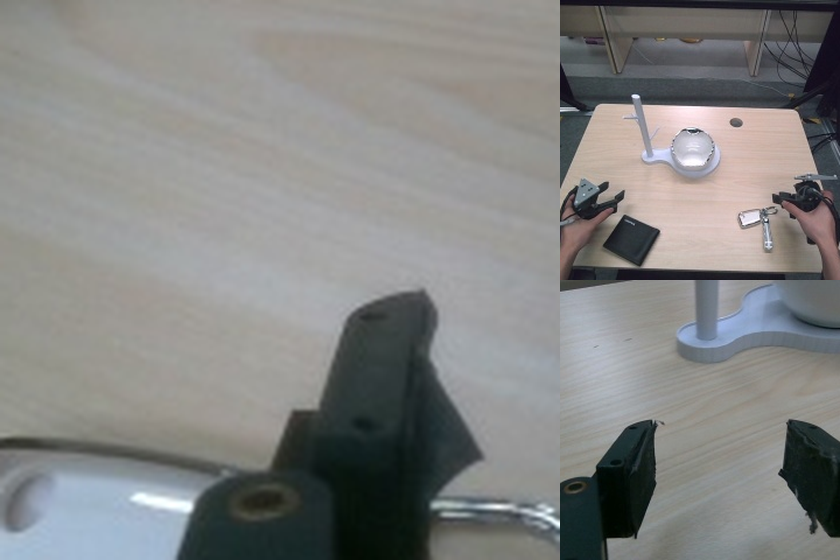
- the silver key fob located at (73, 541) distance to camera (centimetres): 17.0
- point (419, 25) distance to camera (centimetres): 20.0
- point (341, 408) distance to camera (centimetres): 7.8
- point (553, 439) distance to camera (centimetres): 15.0
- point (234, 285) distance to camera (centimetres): 19.0
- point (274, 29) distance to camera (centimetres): 21.6
